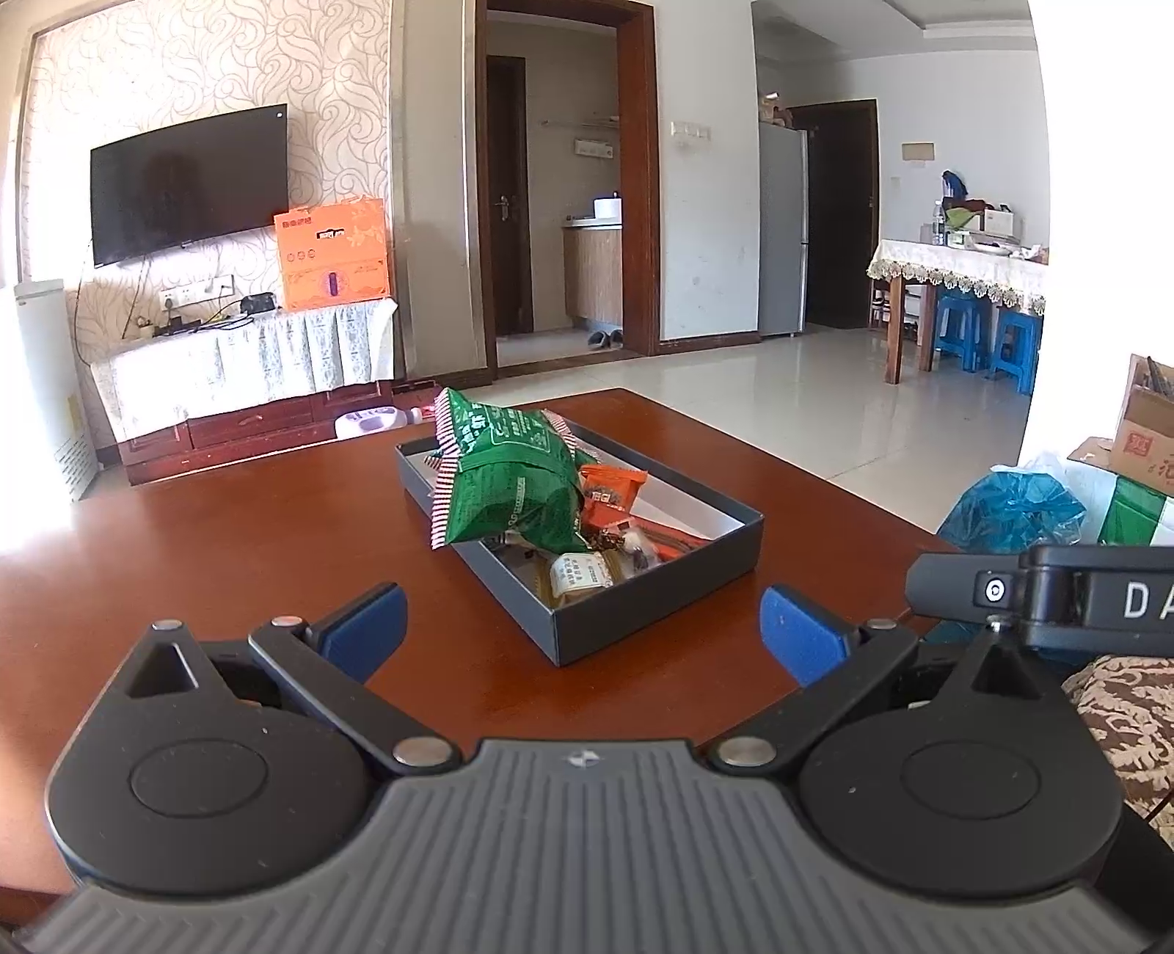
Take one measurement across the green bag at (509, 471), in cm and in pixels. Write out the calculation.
Actual span ≈ 9.2 cm
Endpoints: (438, 469), (578, 473)
Apparent span = √((578 - 438)² + (473 - 469)²) = 140 px
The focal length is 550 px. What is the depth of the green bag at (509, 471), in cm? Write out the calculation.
Distance from the camera = focal length · actual span / apparent span = 550 · 9.2 / 140 = 36.1 cm
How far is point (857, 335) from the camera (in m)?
3.982
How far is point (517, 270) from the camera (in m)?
3.858
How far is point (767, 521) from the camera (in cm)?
45.8
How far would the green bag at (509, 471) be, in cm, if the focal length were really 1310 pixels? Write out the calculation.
Distance from the camera = focal length · actual span / apparent span = 1310 · 9.2 / 140 = 86.1 cm
